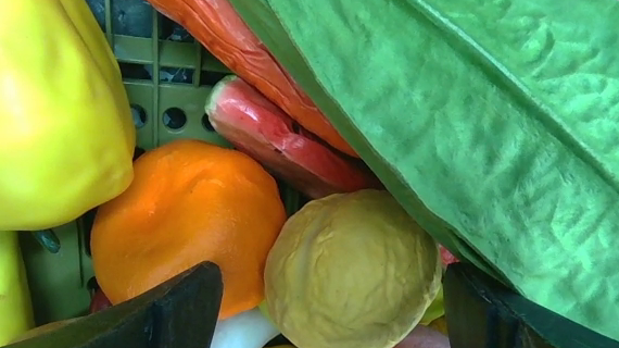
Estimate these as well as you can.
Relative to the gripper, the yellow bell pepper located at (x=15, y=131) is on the left.
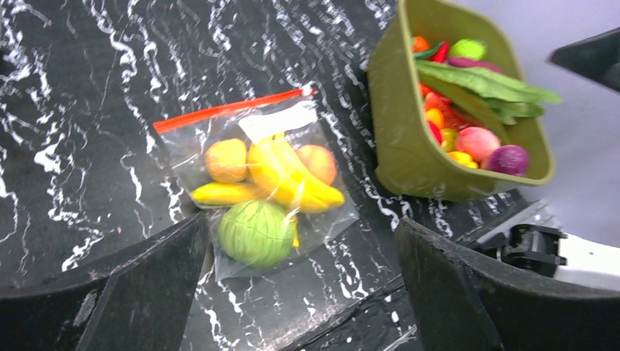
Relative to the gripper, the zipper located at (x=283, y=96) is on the left.
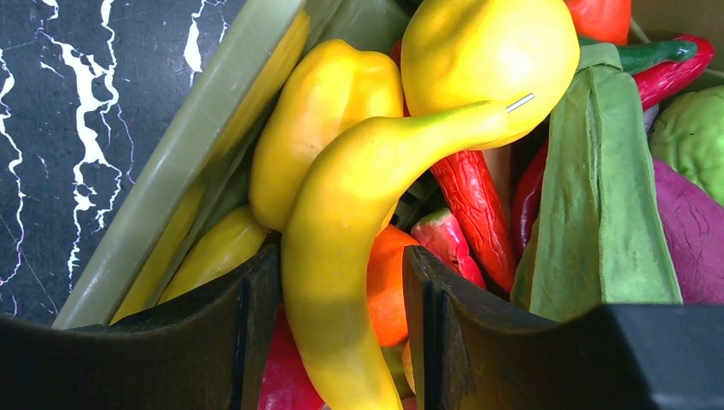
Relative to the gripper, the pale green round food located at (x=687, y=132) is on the right.
